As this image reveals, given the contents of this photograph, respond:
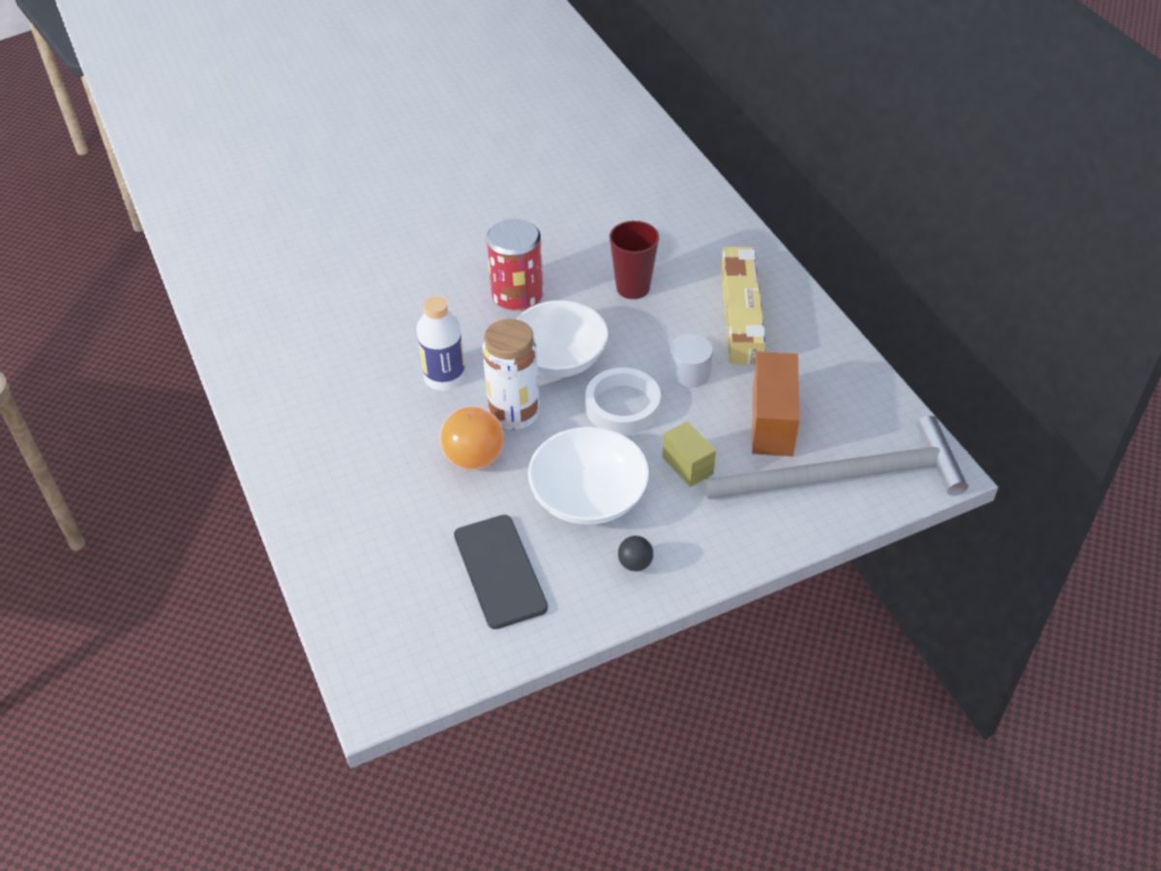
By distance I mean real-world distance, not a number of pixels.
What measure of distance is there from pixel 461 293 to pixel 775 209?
2.287 ft

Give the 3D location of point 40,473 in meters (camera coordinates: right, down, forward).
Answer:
(-0.972, 0.069, 2.330)

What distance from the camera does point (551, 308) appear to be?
175.5cm

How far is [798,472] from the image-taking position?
62.09 inches

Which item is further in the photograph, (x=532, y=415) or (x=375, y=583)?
(x=532, y=415)

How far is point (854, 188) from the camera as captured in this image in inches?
79.00

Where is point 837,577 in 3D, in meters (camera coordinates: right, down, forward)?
(0.483, 0.267, 2.437)

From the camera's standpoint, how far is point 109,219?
3.166 m

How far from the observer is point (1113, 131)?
4.804ft

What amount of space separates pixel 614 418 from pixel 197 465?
129.7 cm

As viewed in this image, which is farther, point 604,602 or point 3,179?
point 3,179

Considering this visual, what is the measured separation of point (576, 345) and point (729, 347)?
0.676 ft

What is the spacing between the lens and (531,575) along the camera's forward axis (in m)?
1.502

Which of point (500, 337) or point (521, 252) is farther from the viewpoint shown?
point (521, 252)

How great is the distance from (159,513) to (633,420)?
129.9 cm

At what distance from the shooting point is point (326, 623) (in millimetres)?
1472

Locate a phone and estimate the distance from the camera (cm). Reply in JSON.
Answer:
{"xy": [500, 572], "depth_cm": 150.5}

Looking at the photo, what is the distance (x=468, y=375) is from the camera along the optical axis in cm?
172.8
